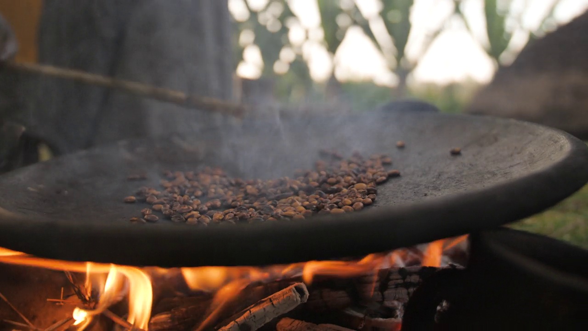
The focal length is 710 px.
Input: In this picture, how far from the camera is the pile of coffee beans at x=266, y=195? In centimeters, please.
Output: Its depth is about 56.6 cm.
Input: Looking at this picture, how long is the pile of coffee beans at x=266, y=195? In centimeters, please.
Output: Maybe 22.0 cm.
